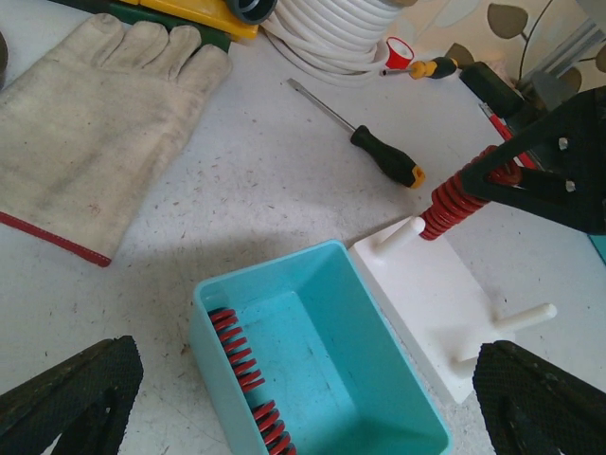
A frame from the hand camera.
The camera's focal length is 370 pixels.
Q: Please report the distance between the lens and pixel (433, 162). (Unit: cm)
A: 49.4 cm
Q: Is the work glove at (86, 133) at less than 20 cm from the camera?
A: no
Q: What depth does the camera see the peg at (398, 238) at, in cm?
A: 31.5 cm
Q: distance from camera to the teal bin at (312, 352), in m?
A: 0.282 m
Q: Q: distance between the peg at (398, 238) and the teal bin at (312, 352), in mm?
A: 118 mm
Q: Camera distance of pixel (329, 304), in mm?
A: 275 mm
